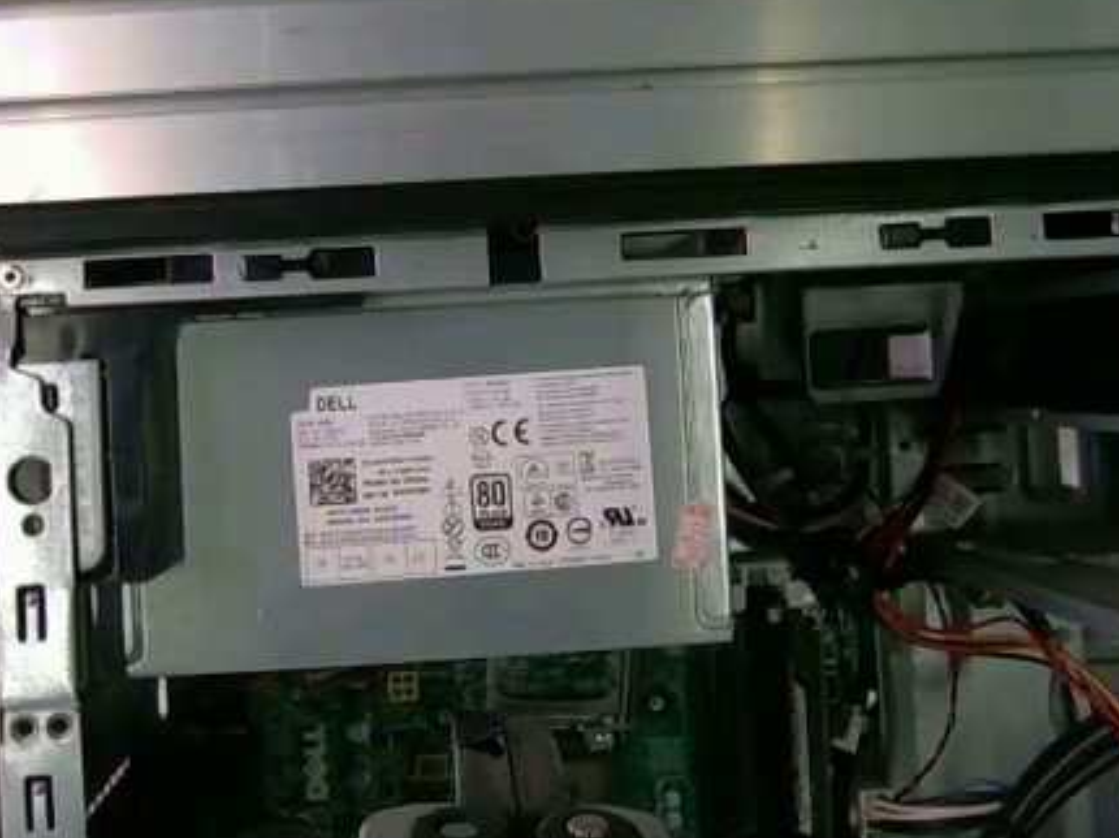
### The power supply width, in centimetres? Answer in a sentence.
I'd estimate 7.7 cm.

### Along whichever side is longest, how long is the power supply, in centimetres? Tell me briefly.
11.6 cm, roughly.

